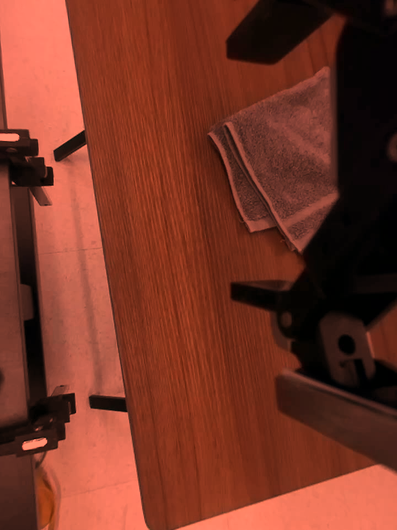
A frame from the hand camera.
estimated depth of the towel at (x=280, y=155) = 46.6 centimeters.
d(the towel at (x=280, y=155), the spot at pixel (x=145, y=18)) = 22.5 centimeters.
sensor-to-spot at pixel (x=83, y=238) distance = 108.1 centimeters.
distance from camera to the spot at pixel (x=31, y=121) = 104.8 centimeters.
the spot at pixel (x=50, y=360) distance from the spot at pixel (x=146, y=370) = 69.8 centimeters.
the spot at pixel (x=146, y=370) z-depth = 43.0 centimeters.
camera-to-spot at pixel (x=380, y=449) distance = 8.2 centimeters.
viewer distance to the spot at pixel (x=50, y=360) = 103.9 centimeters.
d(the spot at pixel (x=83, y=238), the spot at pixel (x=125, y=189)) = 68.3 centimeters.
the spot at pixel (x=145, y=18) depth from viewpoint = 45.5 centimeters.
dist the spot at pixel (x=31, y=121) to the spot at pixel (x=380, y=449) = 115.5 centimeters.
